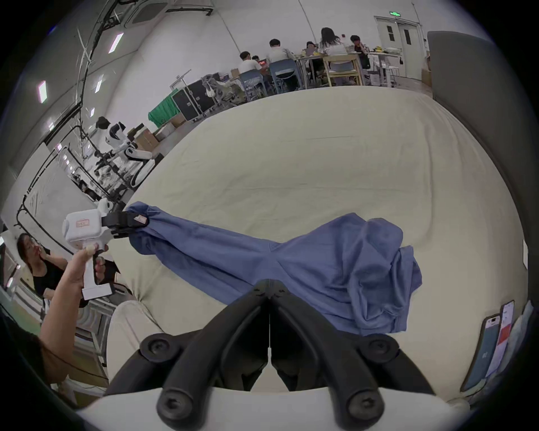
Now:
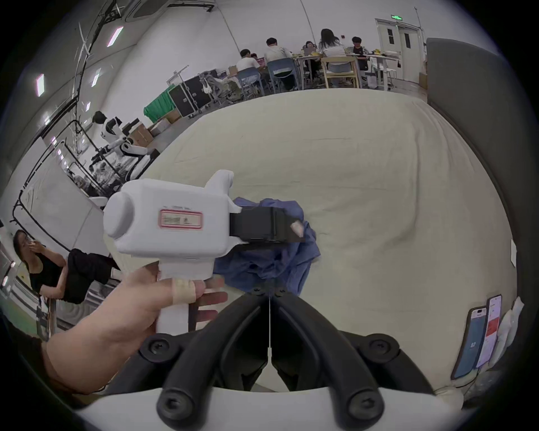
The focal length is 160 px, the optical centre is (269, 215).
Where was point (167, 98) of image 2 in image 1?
[171, 103]
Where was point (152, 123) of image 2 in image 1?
[157, 127]
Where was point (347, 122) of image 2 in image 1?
[353, 119]
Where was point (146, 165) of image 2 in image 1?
[151, 169]
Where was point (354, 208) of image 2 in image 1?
[367, 211]
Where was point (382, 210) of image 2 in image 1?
[397, 212]
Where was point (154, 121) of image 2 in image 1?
[159, 125]
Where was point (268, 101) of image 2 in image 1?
[270, 102]
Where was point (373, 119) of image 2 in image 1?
[380, 116]
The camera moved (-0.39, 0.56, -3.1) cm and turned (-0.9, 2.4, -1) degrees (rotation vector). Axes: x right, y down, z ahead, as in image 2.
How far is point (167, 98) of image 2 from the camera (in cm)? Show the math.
Match in image 1: (171, 103)
Lens distortion: too large to triangulate
Depth: about 517.6 cm
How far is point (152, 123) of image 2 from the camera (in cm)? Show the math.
Match in image 1: (157, 127)
Lens distortion: too large to triangulate
Depth: about 581.3 cm
